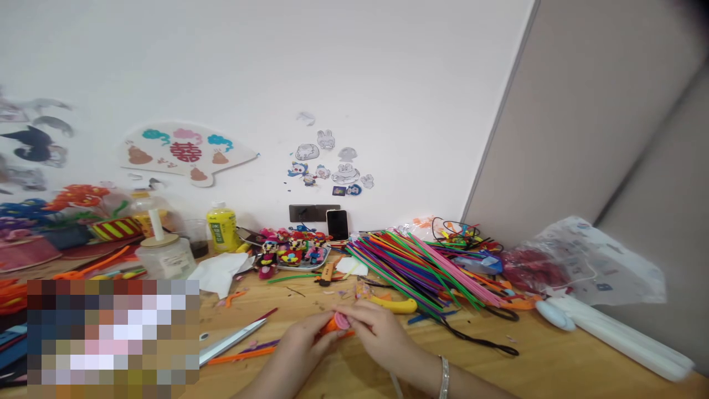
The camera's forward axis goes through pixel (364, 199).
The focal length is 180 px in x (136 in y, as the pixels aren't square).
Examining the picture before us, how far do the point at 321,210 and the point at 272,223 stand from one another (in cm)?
18.1

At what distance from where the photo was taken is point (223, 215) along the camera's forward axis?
48.8 cm

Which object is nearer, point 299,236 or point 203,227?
point 299,236

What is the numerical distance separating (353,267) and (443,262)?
238 mm

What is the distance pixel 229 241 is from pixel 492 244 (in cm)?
81.3

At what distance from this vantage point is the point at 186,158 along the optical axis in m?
0.48

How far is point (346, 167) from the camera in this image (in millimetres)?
581

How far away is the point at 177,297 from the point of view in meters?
0.37

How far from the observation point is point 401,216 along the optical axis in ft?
4.93

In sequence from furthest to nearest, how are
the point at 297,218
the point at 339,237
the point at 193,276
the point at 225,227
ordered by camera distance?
the point at 339,237, the point at 297,218, the point at 225,227, the point at 193,276

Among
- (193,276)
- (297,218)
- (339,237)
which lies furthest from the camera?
(339,237)

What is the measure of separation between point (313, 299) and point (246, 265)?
221mm

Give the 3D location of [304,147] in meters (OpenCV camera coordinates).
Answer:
(-0.181, -0.206, 0.531)

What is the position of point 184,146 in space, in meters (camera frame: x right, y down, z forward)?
(-0.480, -0.185, 0.471)

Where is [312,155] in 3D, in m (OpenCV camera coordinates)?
(-0.163, -0.176, 0.544)

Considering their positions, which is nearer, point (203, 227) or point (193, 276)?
point (193, 276)

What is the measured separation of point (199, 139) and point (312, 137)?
0.29m

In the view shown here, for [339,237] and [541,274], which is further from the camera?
[339,237]

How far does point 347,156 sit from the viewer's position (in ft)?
1.86

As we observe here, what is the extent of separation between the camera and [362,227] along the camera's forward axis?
135.5 cm

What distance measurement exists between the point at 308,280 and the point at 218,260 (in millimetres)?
250

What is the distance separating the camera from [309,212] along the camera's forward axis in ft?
2.02

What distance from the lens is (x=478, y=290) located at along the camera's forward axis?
36.7cm
